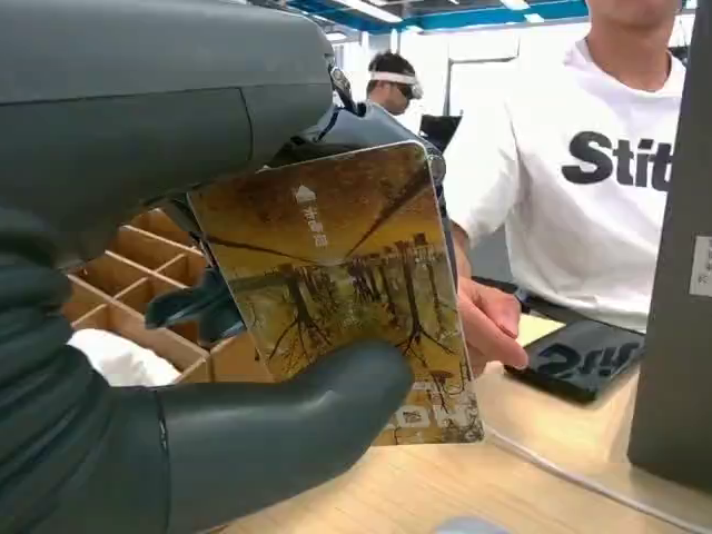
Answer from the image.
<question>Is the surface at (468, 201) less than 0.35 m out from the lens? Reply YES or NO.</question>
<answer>NO</answer>
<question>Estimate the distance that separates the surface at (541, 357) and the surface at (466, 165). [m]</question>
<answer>0.355 m</answer>
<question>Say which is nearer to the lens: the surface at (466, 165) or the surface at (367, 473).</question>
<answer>The surface at (367, 473)</answer>
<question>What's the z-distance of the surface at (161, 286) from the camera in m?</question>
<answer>0.292 m</answer>
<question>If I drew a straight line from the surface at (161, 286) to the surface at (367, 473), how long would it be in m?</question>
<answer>0.165 m</answer>
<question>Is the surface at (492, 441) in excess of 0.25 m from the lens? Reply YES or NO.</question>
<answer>YES</answer>
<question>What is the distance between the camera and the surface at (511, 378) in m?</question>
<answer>0.405 m</answer>
